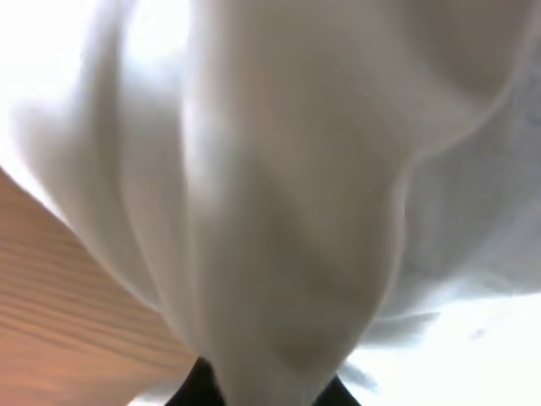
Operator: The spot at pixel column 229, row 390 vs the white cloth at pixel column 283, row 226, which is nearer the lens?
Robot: the spot at pixel column 229, row 390
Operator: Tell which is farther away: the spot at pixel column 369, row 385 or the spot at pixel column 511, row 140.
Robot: the spot at pixel column 369, row 385
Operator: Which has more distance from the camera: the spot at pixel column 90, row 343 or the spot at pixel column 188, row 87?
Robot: the spot at pixel column 90, row 343
